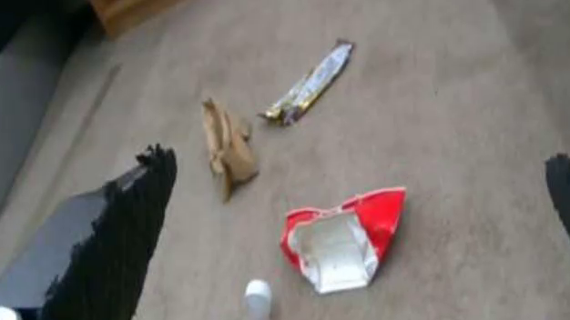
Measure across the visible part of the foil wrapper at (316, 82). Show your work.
Physical size ≈ 18.4 cm
Opposite edges: (273, 123), (353, 48)
Size in pixels = sqrt((353 - 273)^2 + (123 - 48)^2) = 110 px
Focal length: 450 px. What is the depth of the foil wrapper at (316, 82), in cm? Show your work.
Distance = focal length * physical size / size in pixels = 450 * 18.4 / 110 = 75.3 cm
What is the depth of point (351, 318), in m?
0.494
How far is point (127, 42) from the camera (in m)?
1.402
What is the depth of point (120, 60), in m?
1.321
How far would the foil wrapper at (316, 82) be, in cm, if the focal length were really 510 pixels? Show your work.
Distance = focal length * physical size / size in pixels = 510 * 18.4 / 110 = 85.3 cm
